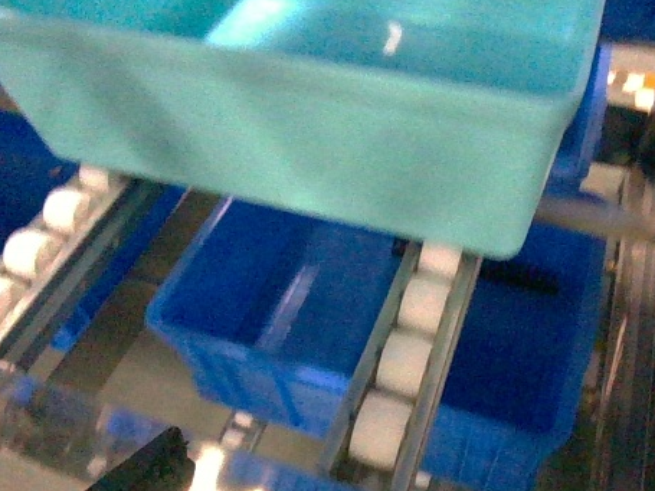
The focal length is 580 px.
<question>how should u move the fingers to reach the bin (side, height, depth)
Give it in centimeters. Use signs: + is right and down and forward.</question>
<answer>(-5, -3, +20)</answer>
